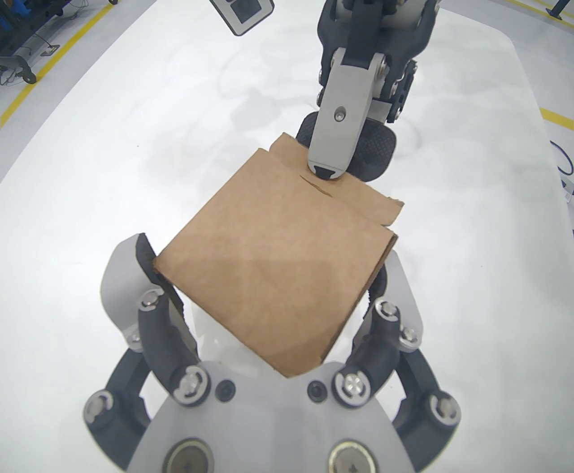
The camera sees the carton at pixel (278, 263) at a depth of 96 mm.
From the lens, pixel (293, 105) is about 233 mm away.
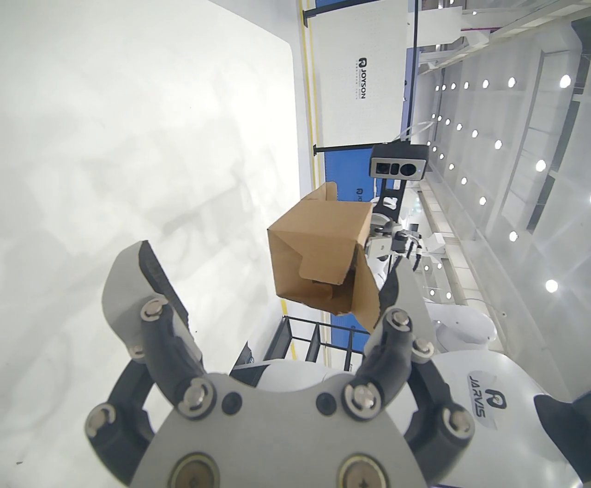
The camera sees the carton at pixel (319, 245) at a depth of 184 mm.
From the lens, pixel (308, 146) is about 2806 mm away.
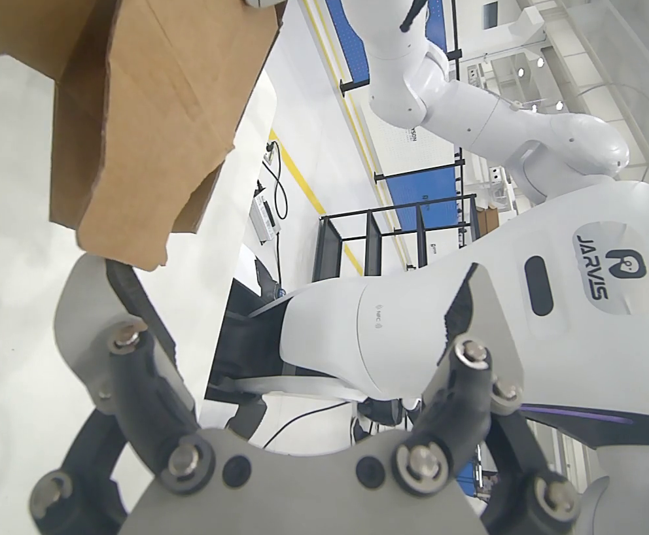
The camera sees pixel (434, 147) at a depth of 3528 mm.
From the lens, pixel (12, 196) is about 216 mm away.
